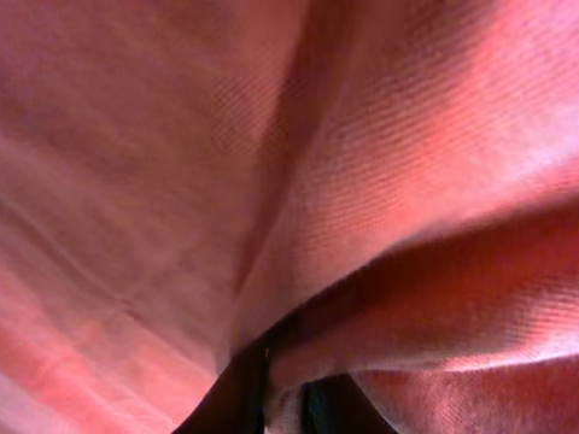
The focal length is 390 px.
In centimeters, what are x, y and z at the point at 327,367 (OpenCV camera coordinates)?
(0.7, 2.9, 7.6)

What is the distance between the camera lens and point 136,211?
8.2 centimetres

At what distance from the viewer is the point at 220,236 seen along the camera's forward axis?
3.09 inches

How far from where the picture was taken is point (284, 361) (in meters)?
0.08

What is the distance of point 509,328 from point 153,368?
10.2cm

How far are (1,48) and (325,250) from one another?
6.6cm

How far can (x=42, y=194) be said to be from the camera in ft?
0.29

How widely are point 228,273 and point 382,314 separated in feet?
0.11

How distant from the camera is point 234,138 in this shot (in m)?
0.06

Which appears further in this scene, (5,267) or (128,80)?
(5,267)

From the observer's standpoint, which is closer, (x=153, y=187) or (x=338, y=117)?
(x=338, y=117)

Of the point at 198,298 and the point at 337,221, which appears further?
the point at 198,298

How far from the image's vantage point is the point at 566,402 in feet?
0.24

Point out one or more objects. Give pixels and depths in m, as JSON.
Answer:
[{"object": "red cloth", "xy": [144, 144], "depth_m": 0.070}]

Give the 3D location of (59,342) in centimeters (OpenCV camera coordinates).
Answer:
(-8.2, 4.5, 13.8)

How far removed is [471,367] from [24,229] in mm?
109

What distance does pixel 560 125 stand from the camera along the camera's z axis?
0.05m

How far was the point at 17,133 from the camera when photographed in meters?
0.08
